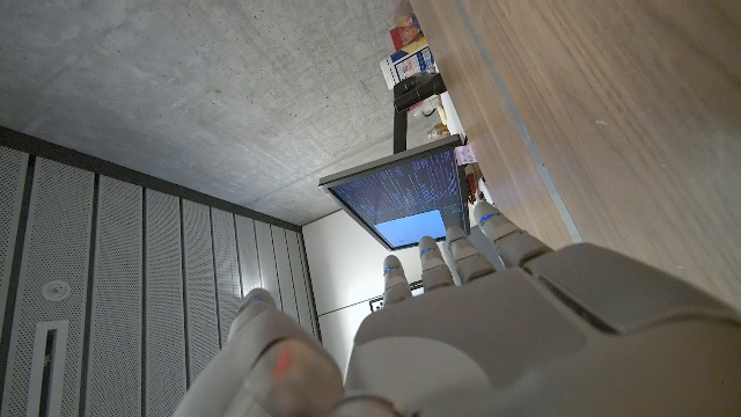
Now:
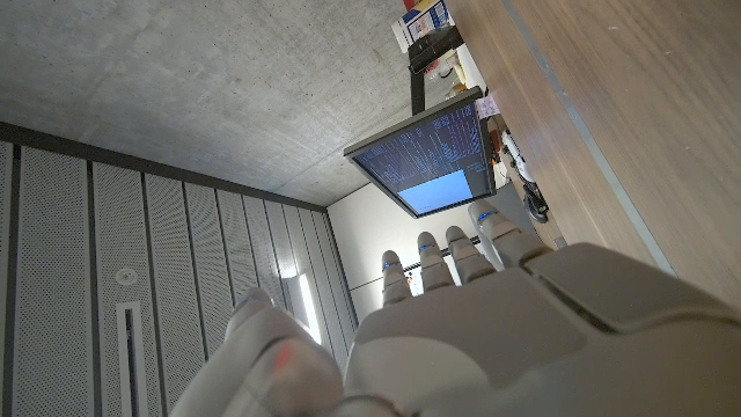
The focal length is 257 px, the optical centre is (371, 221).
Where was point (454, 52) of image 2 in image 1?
[437, 96]
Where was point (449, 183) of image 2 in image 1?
[426, 221]
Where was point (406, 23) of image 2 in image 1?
[394, 62]
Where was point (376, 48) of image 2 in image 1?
[364, 80]
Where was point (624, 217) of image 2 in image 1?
hidden
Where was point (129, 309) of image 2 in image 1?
[52, 330]
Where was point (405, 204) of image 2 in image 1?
[381, 237]
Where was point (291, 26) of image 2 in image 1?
[279, 47]
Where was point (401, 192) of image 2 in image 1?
[377, 225]
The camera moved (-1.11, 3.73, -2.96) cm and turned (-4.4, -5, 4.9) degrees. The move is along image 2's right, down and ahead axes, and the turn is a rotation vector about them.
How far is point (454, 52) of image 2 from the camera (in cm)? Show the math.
Same point in image 1: (437, 96)
Lens distortion: small, but non-square pixels can throw off triangulation
Depth by eye ≈ 123.4 cm
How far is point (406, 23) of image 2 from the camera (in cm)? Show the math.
Same point in image 1: (394, 62)
Lens distortion: small, but non-square pixels can throw off triangulation
Depth by eye ≈ 96.0 cm
